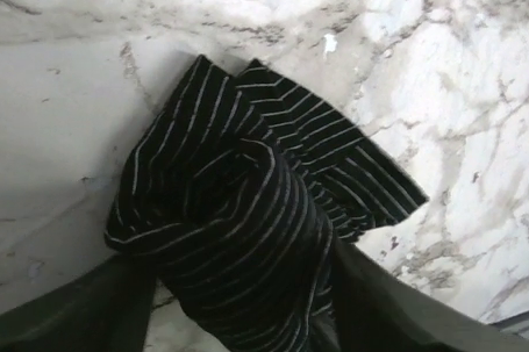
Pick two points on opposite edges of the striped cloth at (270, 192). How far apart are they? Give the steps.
Actual size ≈ 8.4 cm
Opposite edges: (188, 316), (329, 104)
Apparent size = √((329 − 188)² + (316 − 104)²) = 255 px
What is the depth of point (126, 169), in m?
0.133
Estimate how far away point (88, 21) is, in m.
0.113
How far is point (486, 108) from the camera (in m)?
0.262
